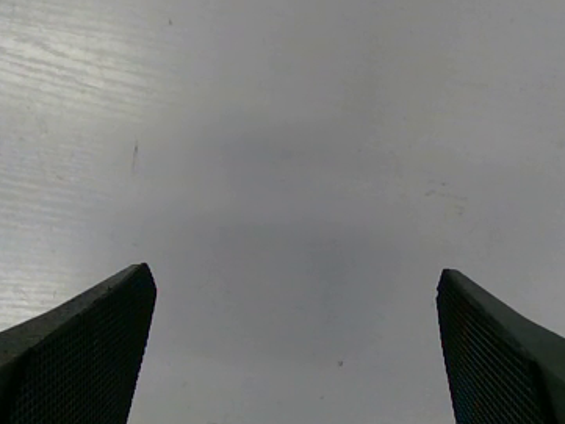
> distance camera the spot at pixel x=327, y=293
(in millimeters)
339
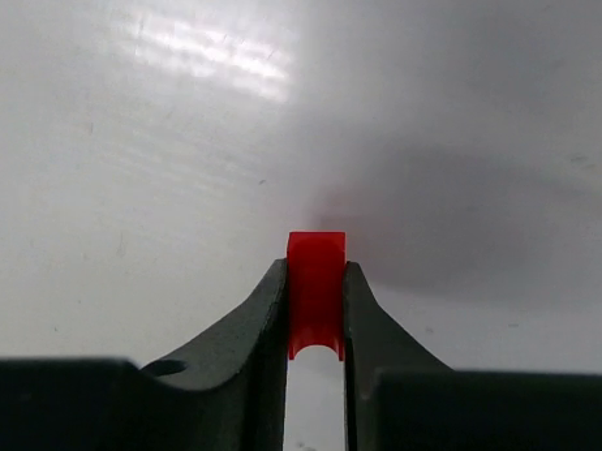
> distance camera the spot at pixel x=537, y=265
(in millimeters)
160
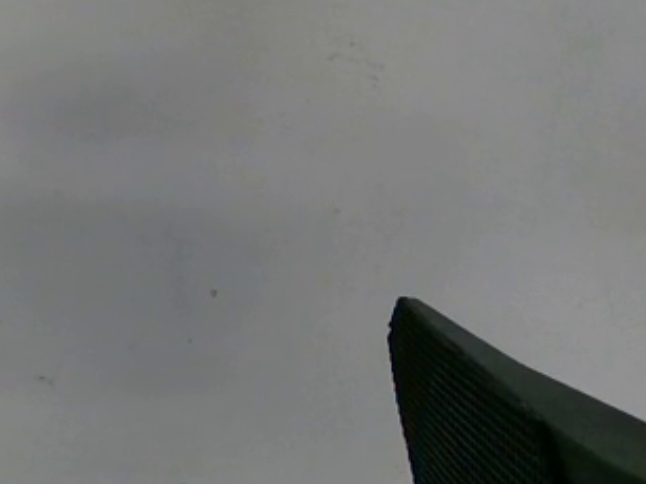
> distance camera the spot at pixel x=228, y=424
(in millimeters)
358
